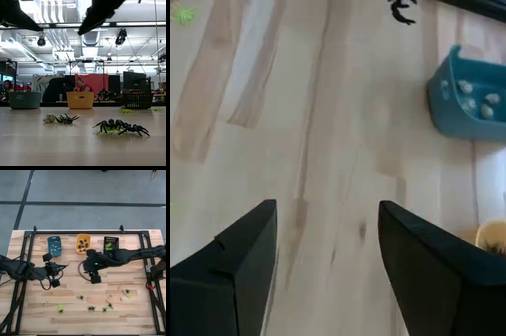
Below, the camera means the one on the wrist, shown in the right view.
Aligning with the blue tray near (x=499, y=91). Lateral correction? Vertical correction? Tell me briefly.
Translate 10.0 inches right and 0.2 inches up.
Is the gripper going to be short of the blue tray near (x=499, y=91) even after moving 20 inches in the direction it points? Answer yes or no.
No.
